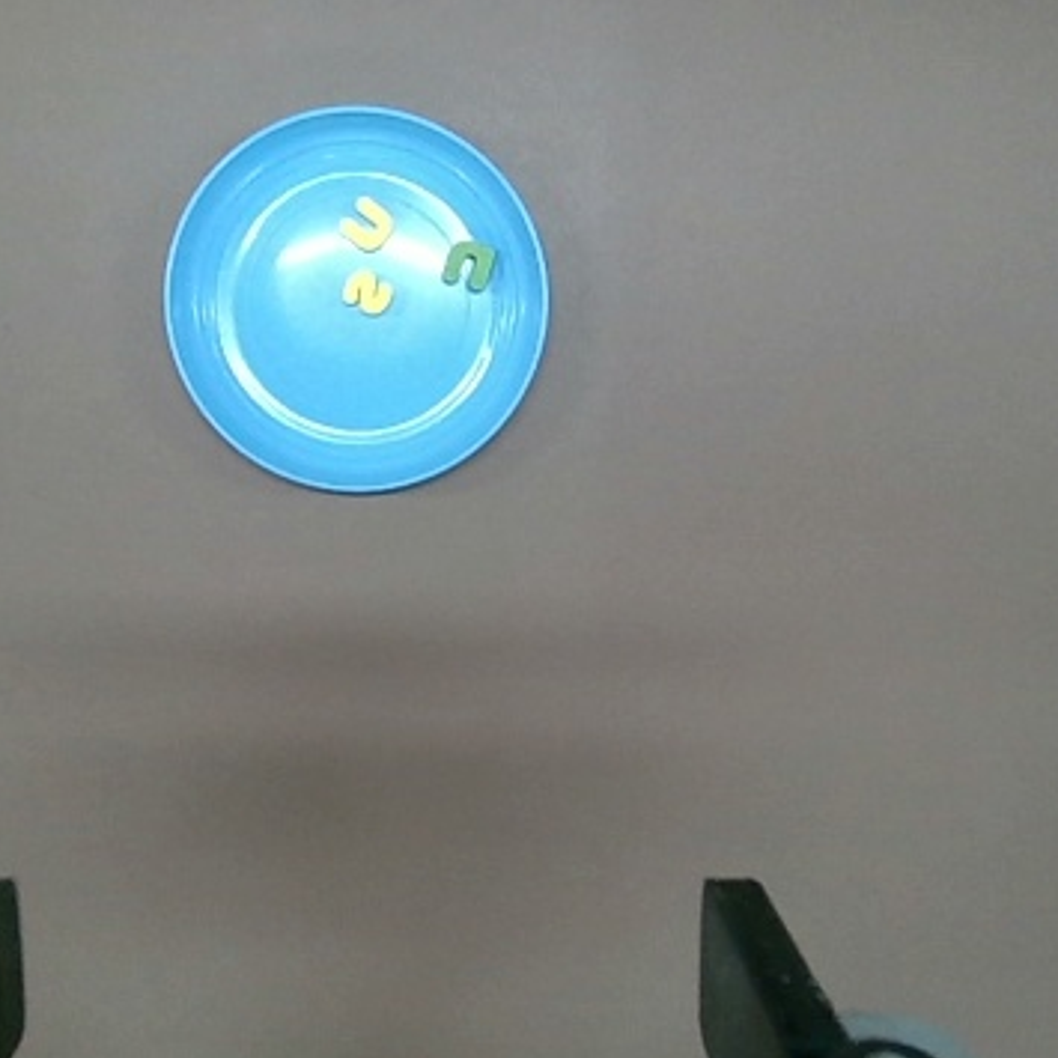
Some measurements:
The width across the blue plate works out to 7.8 inches.
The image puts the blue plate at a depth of 24.1 inches.
